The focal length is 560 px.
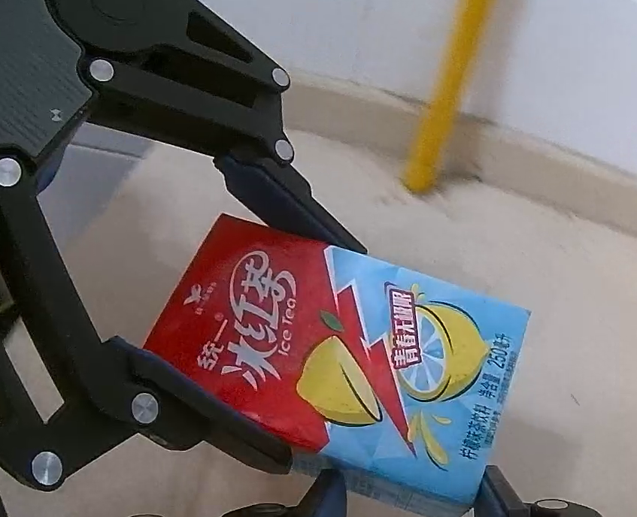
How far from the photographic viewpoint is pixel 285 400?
0.495 feet

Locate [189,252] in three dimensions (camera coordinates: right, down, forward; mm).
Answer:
(-74, -5, 317)

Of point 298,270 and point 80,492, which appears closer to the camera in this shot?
point 298,270

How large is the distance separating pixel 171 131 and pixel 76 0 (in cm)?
5.1

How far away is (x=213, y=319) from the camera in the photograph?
164 mm

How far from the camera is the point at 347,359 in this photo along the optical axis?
152mm

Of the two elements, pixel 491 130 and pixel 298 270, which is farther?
pixel 491 130

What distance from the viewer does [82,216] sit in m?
0.564

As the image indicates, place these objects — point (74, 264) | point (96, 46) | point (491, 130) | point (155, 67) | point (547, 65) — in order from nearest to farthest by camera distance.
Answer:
point (96, 46) → point (155, 67) → point (74, 264) → point (547, 65) → point (491, 130)

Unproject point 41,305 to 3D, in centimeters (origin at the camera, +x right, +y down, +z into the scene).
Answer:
(-5.9, 0.8, 10.9)

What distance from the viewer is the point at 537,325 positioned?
309mm

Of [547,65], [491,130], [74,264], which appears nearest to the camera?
[74,264]

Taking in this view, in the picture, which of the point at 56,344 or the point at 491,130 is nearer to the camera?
the point at 56,344

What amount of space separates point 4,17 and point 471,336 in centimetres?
15.3

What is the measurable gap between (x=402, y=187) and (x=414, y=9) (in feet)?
0.398

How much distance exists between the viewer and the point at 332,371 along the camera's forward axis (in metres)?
0.152

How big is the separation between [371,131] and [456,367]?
0.272 m

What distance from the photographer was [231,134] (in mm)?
169

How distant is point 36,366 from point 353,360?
0.188 metres

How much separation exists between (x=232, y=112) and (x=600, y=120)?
28.6 centimetres

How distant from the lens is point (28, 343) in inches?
10.45

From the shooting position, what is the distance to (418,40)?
351 mm

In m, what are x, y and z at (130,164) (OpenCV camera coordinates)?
(-0.173, -0.090, 0.495)
